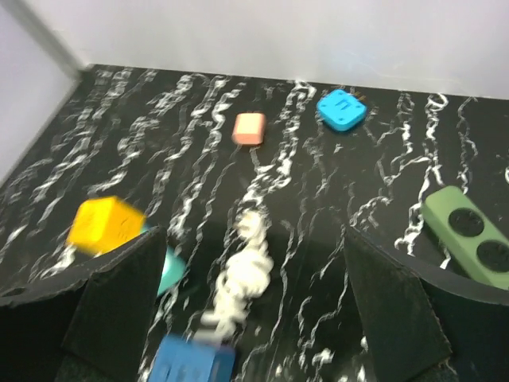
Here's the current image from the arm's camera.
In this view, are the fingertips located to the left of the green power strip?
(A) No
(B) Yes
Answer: B
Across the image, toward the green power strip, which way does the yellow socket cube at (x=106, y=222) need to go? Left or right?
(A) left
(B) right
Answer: B
